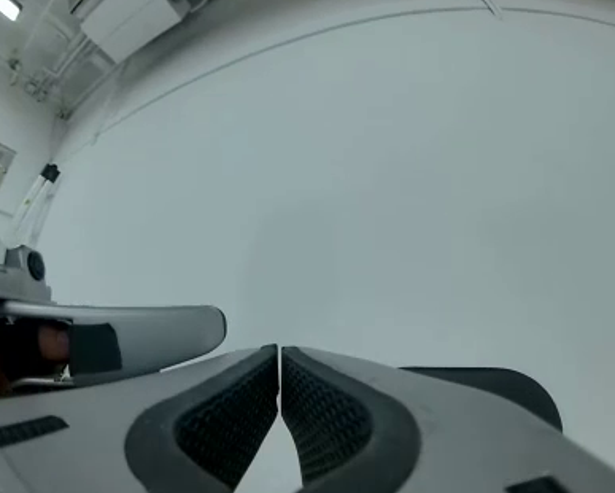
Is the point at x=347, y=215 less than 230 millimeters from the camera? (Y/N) N.
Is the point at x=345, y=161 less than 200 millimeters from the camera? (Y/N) N.
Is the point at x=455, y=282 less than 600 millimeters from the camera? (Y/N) Y.
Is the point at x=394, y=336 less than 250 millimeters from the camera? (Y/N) N.
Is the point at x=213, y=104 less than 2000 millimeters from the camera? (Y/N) Y.
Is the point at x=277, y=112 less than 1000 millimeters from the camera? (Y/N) Y.
